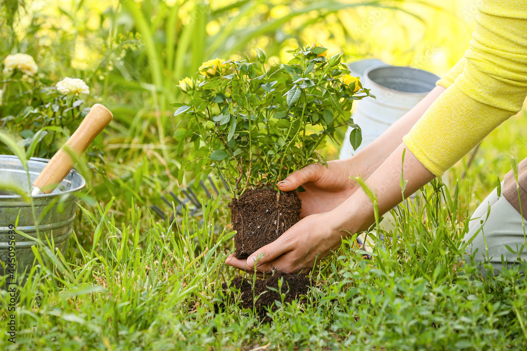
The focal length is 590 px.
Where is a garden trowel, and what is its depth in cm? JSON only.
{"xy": [71, 146], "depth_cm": 81.4}
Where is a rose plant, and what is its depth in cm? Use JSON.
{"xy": [264, 131], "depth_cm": 88.0}
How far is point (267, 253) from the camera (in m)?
0.797
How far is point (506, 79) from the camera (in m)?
0.719
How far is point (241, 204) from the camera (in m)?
0.848
